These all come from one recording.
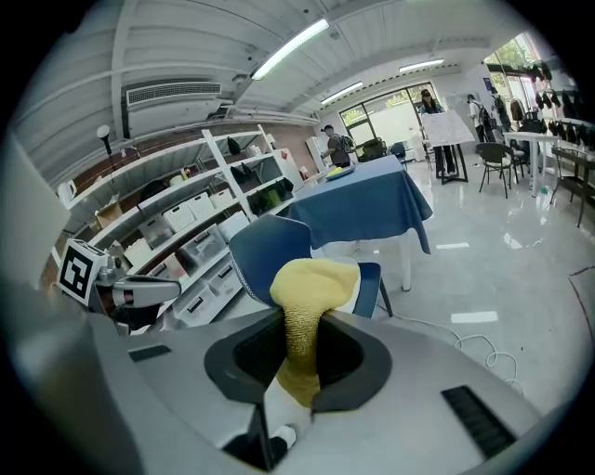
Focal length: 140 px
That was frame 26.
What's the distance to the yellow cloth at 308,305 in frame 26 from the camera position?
90 mm
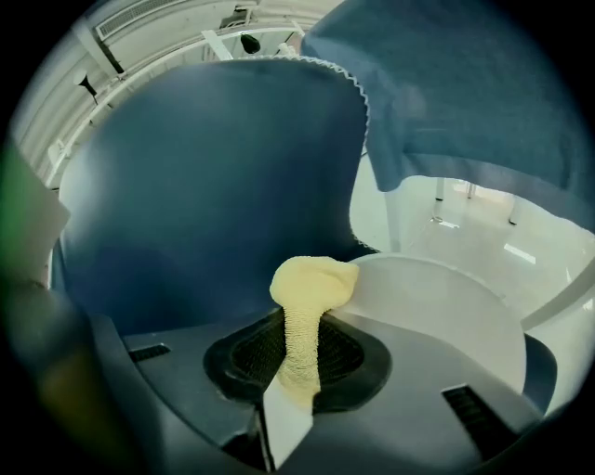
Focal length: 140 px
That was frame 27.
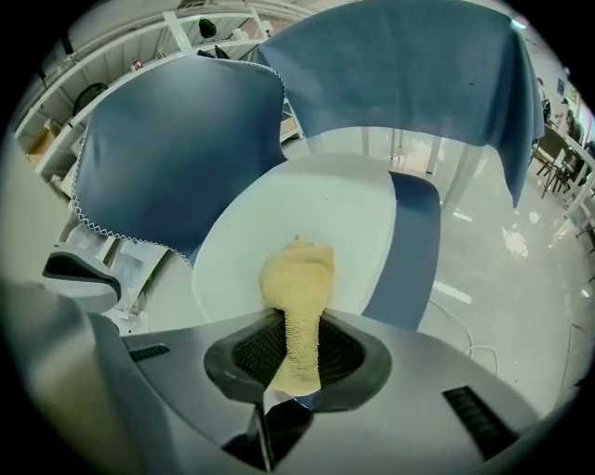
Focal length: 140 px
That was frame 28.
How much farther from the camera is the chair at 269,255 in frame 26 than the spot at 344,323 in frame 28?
565 mm
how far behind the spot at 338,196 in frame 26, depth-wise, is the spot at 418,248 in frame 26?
373 mm
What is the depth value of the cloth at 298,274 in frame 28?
115 mm
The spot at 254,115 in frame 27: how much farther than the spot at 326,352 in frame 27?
25 mm
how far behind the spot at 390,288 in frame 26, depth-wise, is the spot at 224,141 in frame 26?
724 mm
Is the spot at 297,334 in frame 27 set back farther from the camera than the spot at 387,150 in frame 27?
nope
